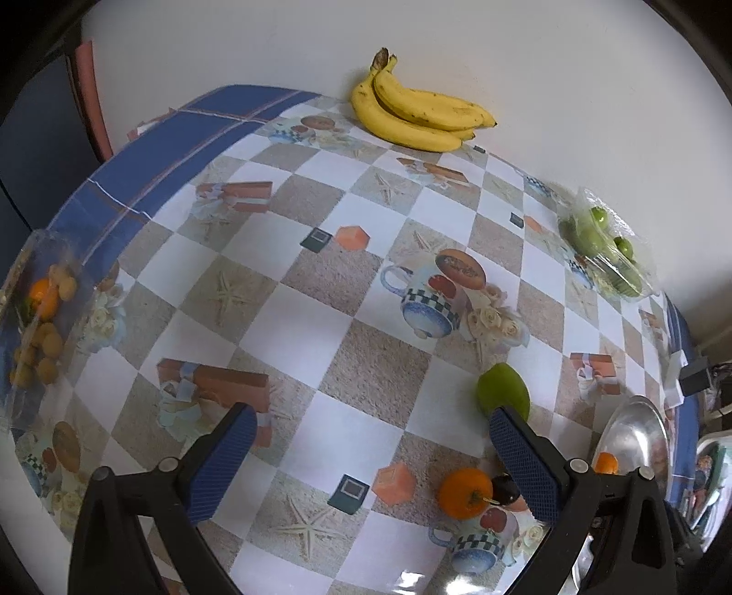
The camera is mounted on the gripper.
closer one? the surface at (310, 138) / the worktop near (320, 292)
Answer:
Going with the worktop near (320, 292).
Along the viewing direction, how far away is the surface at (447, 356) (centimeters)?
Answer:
I'd say 21.4 cm.
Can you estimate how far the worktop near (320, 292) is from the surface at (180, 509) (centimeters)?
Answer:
Around 18.5 cm, point to point.
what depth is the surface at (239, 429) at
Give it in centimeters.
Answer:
Roughly 8.9 cm.
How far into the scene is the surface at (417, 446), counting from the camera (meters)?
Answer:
Somewhere near 0.182 m.
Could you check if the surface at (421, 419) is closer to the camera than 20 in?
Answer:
Yes
